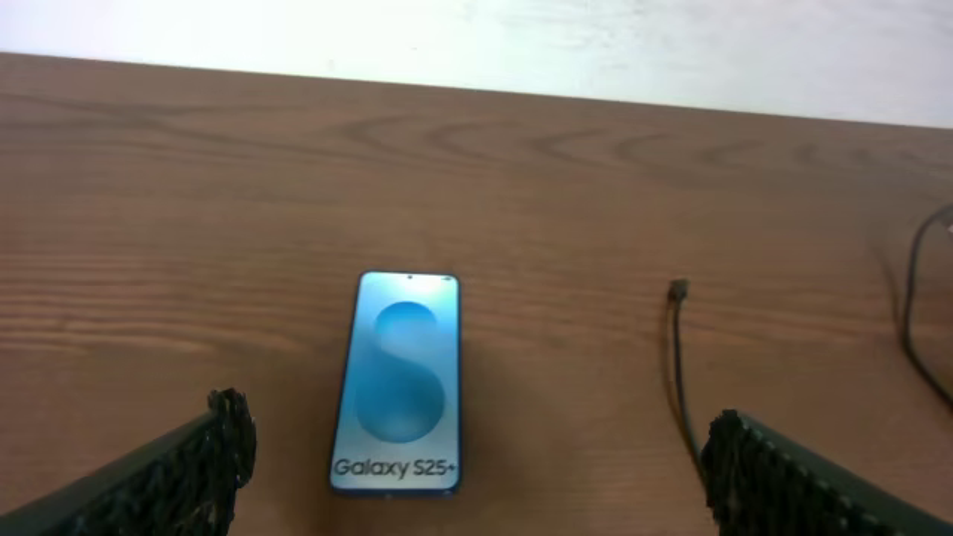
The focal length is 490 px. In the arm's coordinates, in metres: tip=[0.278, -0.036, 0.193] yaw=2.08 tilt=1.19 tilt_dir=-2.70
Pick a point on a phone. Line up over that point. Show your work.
Phone: pixel (399, 378)
Spot straight below the gripper: below the picture
Offset right in the picture ≈ -0.021 m
Offset up in the picture ≈ 0.114 m
Picture right, in the arm's axes = (cos(yaw), sin(yaw)) = (cos(2.08), sin(2.08)) = (-0.487, 0.873)
Picture up, in the arm's axes = (-sin(yaw), cos(yaw)) = (-0.873, -0.487)
Move = offset right × picture right + offset up × picture up = -0.021 × (-0.487, 0.873) + 0.114 × (-0.873, -0.487) = (-0.089, -0.074) m
Goal = tip + move = (0.278, -0.036) + (-0.089, -0.074) = (0.189, -0.110) m
Distance to move = √((-0.089)² + (-0.074)²) = 0.116 m
Already lined up (within 0.02 m)? 0.116 ≥ 0.02, so no
